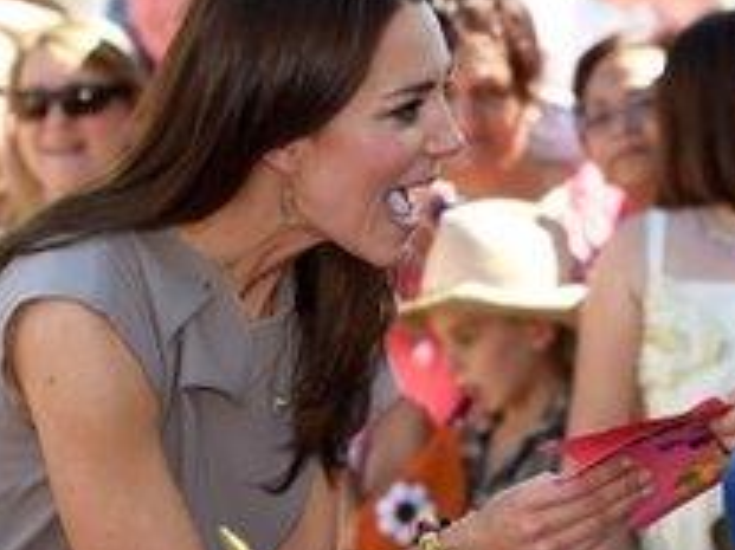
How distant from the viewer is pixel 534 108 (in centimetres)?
841

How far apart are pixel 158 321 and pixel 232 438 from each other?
233 millimetres

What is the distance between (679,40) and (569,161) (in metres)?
1.36

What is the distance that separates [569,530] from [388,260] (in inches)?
22.0

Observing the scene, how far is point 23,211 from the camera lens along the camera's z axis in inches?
303

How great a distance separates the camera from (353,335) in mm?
4902

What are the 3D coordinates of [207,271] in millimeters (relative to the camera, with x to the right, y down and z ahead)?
(-202, -4, 4676)

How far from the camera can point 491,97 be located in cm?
828

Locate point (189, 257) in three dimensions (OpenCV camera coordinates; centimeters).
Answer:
(-22, -2, 467)

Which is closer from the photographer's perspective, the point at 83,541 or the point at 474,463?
the point at 83,541

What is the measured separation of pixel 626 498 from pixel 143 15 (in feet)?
15.7

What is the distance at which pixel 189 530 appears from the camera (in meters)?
4.40

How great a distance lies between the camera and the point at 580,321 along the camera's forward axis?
7.32 meters

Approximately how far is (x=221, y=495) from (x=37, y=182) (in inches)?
117

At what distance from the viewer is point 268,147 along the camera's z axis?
4.72 meters

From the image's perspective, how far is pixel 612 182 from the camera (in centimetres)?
793

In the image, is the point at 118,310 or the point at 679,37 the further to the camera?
the point at 679,37

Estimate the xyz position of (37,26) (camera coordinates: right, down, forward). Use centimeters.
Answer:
(-75, -57, 843)

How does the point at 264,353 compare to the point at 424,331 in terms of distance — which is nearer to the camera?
the point at 264,353

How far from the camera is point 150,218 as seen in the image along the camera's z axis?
15.3 feet

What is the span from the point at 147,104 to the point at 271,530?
58 centimetres
